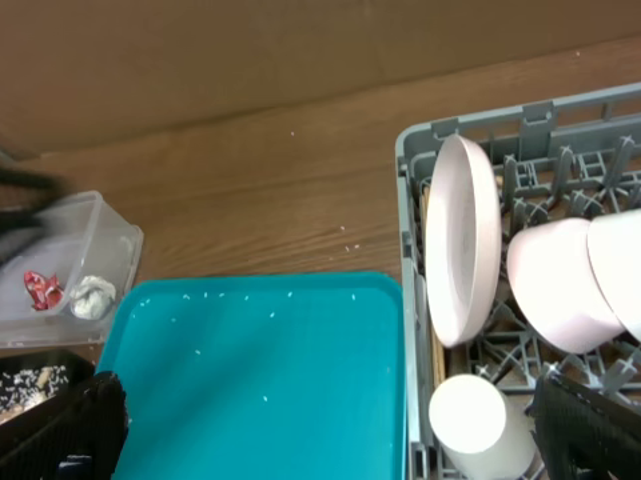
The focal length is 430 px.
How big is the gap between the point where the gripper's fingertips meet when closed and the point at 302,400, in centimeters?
40.8

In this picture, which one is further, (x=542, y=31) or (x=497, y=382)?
(x=542, y=31)

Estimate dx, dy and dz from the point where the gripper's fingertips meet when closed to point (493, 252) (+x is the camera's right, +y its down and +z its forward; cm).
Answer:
(11.8, -2.6, 20.3)

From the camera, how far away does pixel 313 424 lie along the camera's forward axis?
0.460 meters

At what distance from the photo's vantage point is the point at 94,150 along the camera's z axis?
2.866 ft

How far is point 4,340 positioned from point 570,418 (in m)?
0.797

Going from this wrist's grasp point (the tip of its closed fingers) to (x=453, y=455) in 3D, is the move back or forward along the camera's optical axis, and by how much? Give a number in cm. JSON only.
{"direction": "forward", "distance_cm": 22.3}

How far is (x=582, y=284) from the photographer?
33.4 centimetres

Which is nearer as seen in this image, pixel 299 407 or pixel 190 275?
pixel 299 407

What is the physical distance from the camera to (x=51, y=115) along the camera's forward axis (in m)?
0.826

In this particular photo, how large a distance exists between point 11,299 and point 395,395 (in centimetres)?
65.8

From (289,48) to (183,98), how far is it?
0.222 meters

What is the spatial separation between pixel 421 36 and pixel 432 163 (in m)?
0.218

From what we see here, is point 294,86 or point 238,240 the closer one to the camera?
point 238,240

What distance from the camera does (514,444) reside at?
32.7 cm

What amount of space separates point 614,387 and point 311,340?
30.0 cm

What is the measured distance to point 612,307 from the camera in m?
0.325

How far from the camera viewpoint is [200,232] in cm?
65.9

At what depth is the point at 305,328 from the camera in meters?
0.519

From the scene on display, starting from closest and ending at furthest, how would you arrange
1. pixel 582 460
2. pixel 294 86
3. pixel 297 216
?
pixel 582 460 → pixel 297 216 → pixel 294 86

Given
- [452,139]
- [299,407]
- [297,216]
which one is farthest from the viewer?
[297,216]

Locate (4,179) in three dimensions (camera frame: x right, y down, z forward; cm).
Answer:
(-18.3, -3.5, 25.3)

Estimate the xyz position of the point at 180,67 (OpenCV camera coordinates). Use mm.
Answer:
(-222, -275, 690)

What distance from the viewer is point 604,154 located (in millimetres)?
476

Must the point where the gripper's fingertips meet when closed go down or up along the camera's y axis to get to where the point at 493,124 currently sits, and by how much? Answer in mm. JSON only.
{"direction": "up", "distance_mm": 159}

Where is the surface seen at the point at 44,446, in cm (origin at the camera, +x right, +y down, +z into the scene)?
(-4.4, 3.3, 7.0)

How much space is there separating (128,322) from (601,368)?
574 mm
